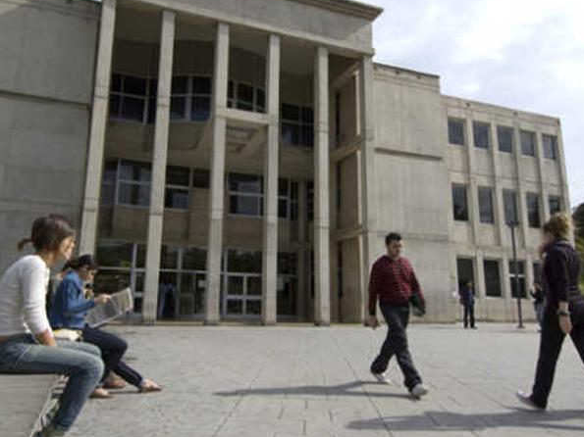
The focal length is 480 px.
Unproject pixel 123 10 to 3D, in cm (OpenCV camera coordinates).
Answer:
(-633, -782, 1743)

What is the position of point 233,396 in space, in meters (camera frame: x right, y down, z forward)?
(-0.63, 1.89, 5.07)

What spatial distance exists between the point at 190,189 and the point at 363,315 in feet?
30.0

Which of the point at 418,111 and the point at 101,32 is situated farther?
the point at 418,111

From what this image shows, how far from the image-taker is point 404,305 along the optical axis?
5761 mm

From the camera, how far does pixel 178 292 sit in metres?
19.9

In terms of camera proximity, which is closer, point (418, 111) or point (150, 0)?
point (150, 0)

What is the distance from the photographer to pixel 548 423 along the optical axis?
4342 millimetres

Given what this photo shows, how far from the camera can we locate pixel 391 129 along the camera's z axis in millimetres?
22396

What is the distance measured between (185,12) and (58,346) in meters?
16.8

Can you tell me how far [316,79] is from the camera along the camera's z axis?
19.7m

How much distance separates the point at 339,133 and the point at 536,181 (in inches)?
528

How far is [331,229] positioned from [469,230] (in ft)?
27.8

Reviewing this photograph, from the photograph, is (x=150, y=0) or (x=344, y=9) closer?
(x=150, y=0)

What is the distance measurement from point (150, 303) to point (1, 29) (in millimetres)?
10787

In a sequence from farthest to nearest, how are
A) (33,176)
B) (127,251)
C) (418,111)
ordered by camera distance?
(418,111) → (127,251) → (33,176)

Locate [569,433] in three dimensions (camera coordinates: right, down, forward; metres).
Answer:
(2.23, 1.74, 4.05)

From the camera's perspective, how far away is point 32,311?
2.79 meters

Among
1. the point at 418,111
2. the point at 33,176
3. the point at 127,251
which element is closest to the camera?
the point at 33,176

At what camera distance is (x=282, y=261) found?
22174 mm

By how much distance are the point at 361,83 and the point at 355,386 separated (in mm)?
16867

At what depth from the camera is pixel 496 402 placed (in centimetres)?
514

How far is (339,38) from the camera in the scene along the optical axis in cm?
2007
